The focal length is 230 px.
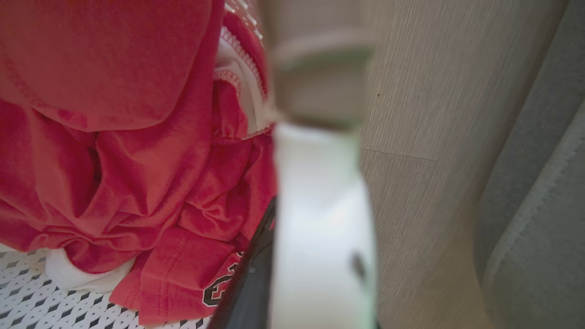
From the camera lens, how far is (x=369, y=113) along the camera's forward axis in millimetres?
244

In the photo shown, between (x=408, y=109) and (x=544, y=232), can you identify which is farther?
(x=408, y=109)

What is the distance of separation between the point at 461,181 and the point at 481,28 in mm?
156

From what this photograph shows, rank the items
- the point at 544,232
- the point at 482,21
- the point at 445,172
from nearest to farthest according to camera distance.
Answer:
the point at 544,232
the point at 482,21
the point at 445,172

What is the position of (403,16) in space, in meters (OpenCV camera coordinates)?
(0.105, -0.139, 0.209)

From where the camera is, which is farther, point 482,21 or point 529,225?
point 482,21

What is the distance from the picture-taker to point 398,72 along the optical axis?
22.6cm

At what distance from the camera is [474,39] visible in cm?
20.6

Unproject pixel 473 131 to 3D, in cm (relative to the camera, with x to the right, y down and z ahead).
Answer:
(19.2, -3.3, 23.4)

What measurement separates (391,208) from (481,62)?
178 millimetres

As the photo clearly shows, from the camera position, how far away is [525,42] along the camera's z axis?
19.9cm

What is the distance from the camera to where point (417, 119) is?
239 mm

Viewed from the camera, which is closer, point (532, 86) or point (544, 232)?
point (544, 232)

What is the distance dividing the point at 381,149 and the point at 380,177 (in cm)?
3.5

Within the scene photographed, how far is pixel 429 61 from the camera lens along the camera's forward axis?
8.60 inches

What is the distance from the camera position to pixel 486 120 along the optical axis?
228mm

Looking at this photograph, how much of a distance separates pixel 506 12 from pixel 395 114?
129 mm

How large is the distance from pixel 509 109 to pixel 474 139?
4.1 centimetres

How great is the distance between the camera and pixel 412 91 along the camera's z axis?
0.755 ft

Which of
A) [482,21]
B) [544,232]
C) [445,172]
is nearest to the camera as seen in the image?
[544,232]

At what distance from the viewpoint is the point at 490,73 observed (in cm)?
21.3

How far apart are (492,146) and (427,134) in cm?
6.9

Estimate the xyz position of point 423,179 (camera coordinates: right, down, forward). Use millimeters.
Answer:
(154, 19, 261)
